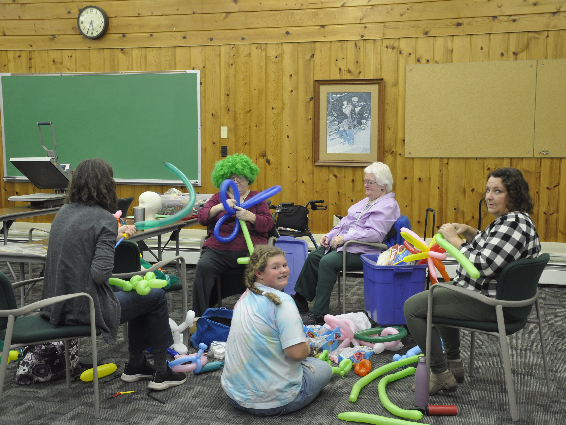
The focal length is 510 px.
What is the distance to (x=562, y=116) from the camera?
4754mm

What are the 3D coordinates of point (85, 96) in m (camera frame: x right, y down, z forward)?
(-2.21, -1.29, 5.74)

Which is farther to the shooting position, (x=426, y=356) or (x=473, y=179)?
(x=473, y=179)

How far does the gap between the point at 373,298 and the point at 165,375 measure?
1.41 metres

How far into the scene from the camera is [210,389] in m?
2.63

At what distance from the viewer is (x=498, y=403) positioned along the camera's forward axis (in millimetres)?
2418

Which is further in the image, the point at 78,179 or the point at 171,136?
the point at 171,136

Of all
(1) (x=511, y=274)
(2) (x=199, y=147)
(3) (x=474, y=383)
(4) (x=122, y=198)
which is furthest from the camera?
(2) (x=199, y=147)

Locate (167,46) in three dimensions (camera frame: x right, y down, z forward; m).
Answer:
(-1.24, -1.77, 5.50)

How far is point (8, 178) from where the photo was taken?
600cm

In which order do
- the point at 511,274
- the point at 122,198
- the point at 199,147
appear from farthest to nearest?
the point at 199,147 → the point at 122,198 → the point at 511,274

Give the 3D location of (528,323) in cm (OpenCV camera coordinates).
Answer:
(126, 57, 261)

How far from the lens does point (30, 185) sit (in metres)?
6.03

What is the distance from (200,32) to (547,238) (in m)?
4.09

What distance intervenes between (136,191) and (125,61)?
1.42 meters

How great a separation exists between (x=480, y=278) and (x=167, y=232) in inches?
99.2

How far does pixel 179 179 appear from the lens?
5635 millimetres

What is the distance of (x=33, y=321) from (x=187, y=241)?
3.38 meters

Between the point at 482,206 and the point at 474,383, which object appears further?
the point at 482,206

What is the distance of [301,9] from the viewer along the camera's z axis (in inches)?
204

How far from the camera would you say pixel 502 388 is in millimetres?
2589

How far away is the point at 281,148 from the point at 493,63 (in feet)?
7.28

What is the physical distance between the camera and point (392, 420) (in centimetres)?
220
